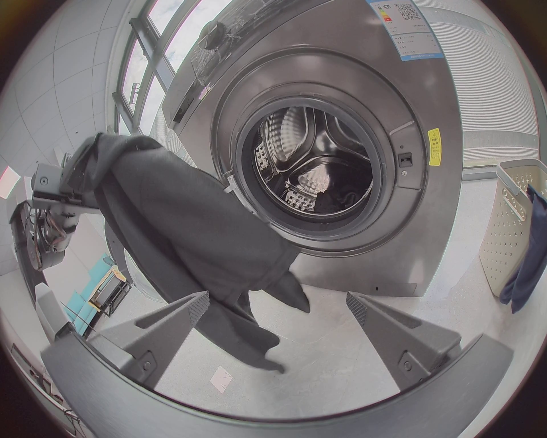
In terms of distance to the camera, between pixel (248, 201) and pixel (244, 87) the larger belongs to pixel (248, 201).
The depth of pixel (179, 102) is 10.2 inches.
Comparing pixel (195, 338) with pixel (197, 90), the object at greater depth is pixel (195, 338).
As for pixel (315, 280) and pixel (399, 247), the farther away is pixel (315, 280).
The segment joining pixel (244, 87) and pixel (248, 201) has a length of 11.1 inches.
